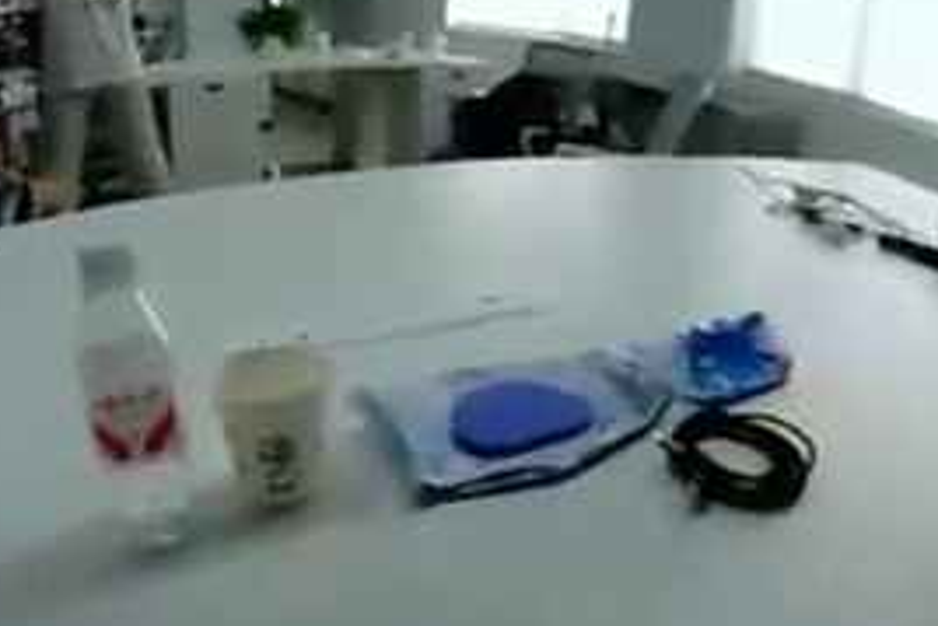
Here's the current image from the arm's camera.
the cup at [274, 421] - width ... 5.8 cm
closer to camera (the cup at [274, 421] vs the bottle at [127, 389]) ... the bottle
